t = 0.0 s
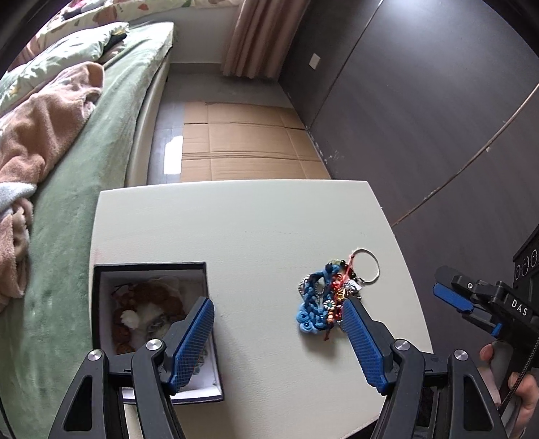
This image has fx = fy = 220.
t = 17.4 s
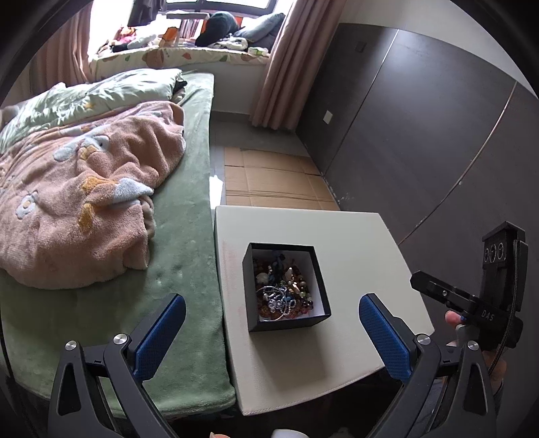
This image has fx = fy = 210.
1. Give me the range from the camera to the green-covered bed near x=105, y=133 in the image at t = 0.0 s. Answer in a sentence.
That's 29.7 cm.
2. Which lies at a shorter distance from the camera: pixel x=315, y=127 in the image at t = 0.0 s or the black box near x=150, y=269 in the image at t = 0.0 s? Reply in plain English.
Should be the black box near x=150, y=269 in the image at t = 0.0 s.
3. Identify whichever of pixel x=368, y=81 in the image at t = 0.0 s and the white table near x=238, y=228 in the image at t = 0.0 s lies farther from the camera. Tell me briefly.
Pixel x=368, y=81 in the image at t = 0.0 s, I'd say.
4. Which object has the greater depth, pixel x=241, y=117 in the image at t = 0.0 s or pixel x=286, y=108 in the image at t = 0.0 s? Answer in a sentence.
The farther one is pixel x=286, y=108 in the image at t = 0.0 s.
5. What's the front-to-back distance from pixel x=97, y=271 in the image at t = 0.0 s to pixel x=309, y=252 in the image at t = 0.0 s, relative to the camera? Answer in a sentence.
It's 13.1 cm farther away.
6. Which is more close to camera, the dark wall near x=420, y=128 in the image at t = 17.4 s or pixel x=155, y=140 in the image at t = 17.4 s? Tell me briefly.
Should be pixel x=155, y=140 in the image at t = 17.4 s.
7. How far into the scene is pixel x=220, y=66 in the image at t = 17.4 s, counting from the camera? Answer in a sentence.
I'd say 116.0 cm.
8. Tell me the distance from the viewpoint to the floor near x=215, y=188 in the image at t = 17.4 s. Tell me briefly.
Approximately 105.9 cm.
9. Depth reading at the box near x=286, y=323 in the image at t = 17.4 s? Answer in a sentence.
The depth is 24.6 cm.
